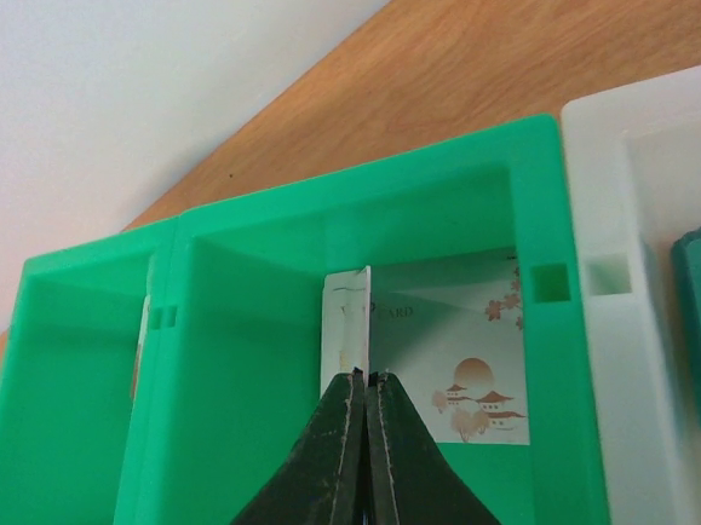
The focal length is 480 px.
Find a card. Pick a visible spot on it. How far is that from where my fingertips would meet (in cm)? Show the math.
Where the fingertips would meet: pixel (365, 399), depth ≈ 9.5 cm
Card: pixel (447, 319), depth ≈ 15.8 cm
Forward = object depth − fingertip depth = 15.8 − 9.5 = 6.3 cm
Right of the fingertips ≈ 2.8 cm
Down from the fingertips ≈ -0.4 cm
Total distance = √(forward² + right² + down²) = √(6.3² + 2.8² + (-0.4)²) = 6.9 cm
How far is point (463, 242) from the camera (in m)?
0.15
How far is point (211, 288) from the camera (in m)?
0.15
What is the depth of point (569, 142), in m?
0.09
